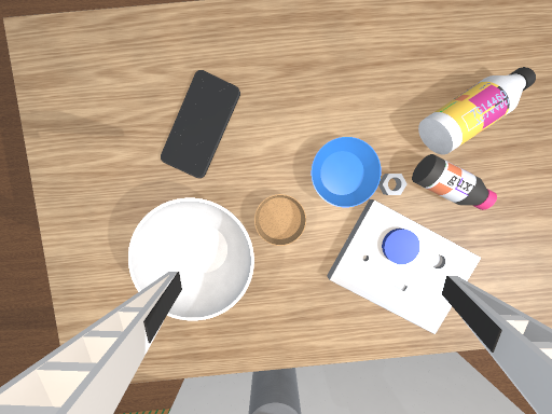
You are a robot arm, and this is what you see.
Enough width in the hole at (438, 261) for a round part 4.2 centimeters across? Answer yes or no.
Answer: No.
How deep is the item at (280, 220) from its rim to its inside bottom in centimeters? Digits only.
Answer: 1.9
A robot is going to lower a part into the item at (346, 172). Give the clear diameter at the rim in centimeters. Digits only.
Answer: 9.8
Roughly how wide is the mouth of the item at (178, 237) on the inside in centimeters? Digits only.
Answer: 15.7
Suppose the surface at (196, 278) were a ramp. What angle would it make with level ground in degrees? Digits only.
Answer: 41
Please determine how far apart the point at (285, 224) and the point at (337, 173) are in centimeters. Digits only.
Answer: 11.2
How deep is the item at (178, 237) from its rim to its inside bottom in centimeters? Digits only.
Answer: 5.9
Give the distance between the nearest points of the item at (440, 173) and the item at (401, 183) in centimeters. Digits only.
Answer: 1.0
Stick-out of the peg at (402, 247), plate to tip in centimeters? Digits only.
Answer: 0.9
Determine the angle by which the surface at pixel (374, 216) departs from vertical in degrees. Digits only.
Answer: 90
